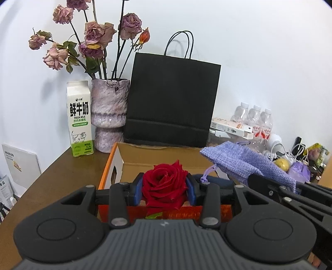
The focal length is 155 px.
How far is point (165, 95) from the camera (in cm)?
43.3
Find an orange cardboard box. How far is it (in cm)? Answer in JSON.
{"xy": [112, 164], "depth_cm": 33.4}
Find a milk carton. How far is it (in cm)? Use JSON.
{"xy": [80, 118], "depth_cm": 40.9}
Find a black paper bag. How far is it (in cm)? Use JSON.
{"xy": [172, 100], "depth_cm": 43.6}
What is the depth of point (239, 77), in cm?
50.9
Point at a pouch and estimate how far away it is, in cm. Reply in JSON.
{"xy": [245, 164], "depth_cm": 15.6}
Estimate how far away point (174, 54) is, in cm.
48.5
